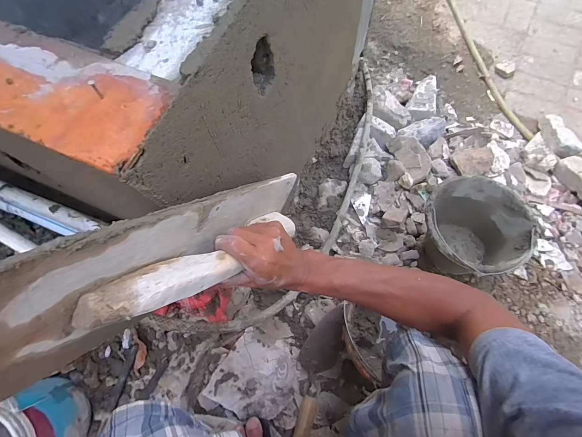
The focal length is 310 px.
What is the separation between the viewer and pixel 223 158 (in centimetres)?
39.9

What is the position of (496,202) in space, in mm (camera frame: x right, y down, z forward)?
(524, -40, 766)

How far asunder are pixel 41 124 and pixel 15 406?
1.465 ft

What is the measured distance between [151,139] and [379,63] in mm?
1192

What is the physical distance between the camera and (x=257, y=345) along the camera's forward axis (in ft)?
2.354

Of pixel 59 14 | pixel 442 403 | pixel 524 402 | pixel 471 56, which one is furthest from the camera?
pixel 471 56

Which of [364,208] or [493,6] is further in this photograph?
[493,6]

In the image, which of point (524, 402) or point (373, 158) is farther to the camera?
point (373, 158)

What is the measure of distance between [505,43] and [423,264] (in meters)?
1.057

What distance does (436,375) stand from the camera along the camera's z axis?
329 mm

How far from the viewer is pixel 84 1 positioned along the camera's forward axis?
68.4 centimetres

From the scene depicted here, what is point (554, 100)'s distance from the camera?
1124mm

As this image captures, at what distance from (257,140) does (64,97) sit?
0.253 meters

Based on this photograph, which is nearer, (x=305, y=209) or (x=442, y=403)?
(x=442, y=403)

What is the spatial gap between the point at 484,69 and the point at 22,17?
1.428m

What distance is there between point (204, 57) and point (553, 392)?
43.4 centimetres

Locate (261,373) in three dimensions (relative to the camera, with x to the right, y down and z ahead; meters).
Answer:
(-0.066, 0.353, 0.688)

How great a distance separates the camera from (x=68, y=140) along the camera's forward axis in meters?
0.269

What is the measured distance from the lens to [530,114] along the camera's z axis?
3.674ft

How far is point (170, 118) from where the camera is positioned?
277mm

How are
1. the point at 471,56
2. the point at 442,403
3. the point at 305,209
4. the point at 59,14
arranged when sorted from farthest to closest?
the point at 471,56, the point at 305,209, the point at 59,14, the point at 442,403

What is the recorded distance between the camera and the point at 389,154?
38.46 inches

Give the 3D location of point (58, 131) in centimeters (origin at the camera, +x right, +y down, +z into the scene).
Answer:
(-20.1, -7.5, 27.3)
